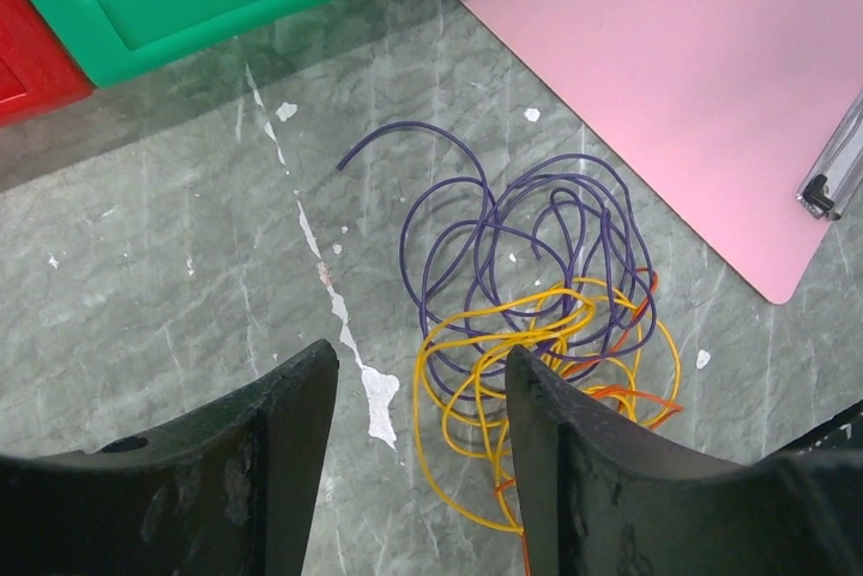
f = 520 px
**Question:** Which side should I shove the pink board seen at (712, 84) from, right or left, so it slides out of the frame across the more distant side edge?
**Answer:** right

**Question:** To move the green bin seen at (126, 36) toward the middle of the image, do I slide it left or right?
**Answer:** right

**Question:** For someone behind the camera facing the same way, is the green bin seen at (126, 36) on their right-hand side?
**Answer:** no

